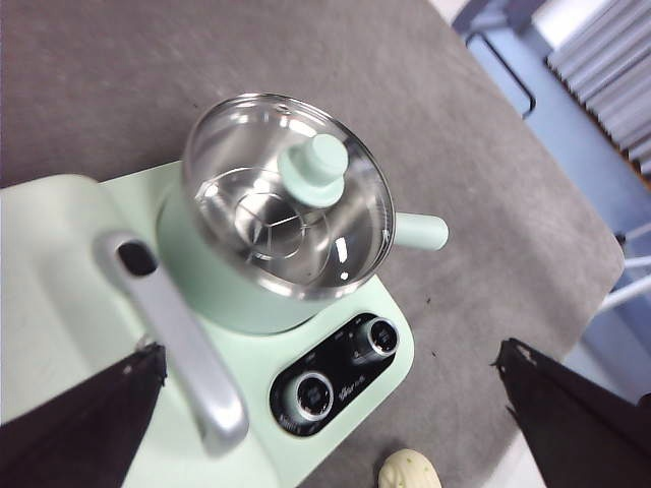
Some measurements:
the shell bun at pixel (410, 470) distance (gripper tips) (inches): 13.3
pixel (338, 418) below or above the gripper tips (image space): below
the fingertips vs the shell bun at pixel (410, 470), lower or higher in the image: higher
